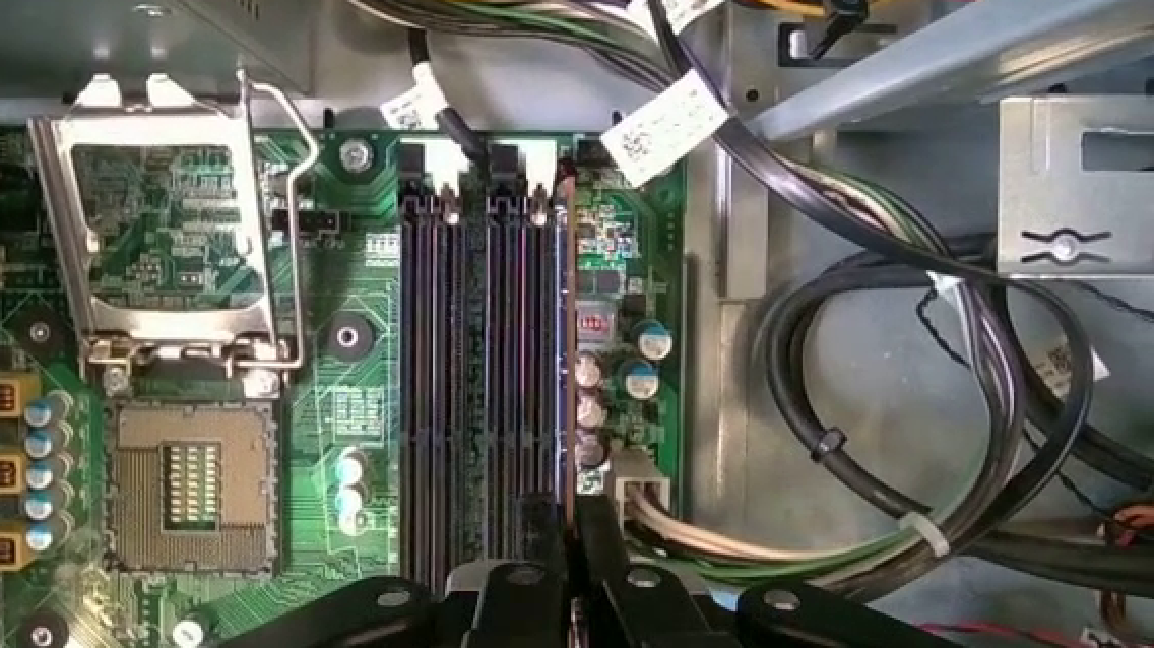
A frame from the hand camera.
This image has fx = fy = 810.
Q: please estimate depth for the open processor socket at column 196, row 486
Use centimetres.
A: 19.4cm.
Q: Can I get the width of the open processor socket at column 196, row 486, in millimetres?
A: 40mm.
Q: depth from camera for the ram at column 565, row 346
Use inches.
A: 7.3in.
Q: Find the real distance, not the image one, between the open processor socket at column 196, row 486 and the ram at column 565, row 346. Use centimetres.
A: 9.6cm.
